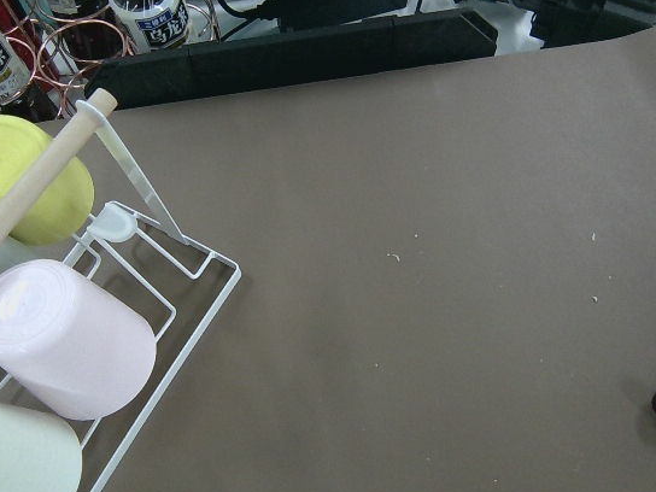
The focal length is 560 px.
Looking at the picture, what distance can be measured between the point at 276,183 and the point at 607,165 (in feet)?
0.951

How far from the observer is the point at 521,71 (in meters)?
0.538

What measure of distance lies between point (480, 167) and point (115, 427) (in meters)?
0.364

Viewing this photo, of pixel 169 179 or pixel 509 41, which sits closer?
pixel 169 179

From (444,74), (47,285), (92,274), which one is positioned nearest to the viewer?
(47,285)

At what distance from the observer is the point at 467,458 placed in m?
0.394

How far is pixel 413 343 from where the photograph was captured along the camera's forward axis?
430 millimetres

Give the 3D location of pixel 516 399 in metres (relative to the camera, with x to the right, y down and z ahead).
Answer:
(0.139, 0.113, 0.410)

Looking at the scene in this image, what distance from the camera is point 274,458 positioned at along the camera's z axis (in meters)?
0.397

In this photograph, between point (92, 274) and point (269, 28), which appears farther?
point (269, 28)

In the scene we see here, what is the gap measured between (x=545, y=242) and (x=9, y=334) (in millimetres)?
388

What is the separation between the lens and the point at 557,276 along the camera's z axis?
450mm

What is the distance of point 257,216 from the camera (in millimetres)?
480

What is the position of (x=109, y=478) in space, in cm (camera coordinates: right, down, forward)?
(-15.5, 16.5, 39.4)

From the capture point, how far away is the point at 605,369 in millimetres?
418

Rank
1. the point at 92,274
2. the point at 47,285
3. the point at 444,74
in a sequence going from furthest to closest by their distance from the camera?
the point at 444,74 > the point at 92,274 > the point at 47,285

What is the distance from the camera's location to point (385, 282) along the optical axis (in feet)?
1.481

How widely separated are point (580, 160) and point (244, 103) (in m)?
0.309

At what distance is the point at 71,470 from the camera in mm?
310

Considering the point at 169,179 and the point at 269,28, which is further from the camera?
the point at 269,28

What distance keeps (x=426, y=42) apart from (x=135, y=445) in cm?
42.3

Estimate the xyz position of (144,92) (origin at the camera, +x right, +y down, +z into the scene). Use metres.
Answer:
(-0.169, -0.142, 0.520)

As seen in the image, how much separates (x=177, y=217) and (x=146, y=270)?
0.053 m
